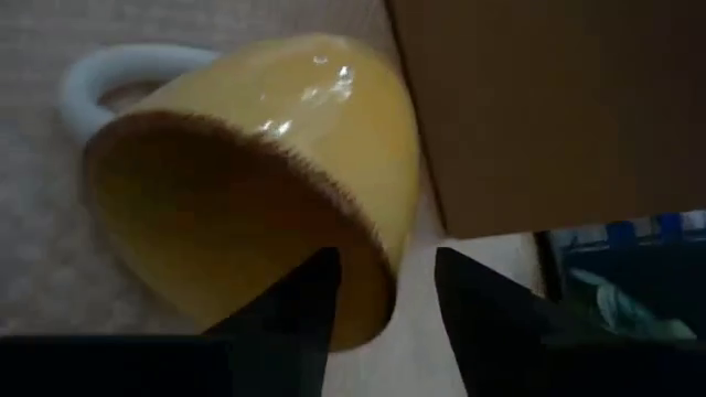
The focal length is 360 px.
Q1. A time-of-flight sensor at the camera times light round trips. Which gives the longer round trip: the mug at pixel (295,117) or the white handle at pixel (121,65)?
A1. the white handle

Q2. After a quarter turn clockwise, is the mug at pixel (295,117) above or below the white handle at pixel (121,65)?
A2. below

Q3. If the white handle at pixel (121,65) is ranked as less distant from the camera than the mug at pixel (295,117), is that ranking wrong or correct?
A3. wrong

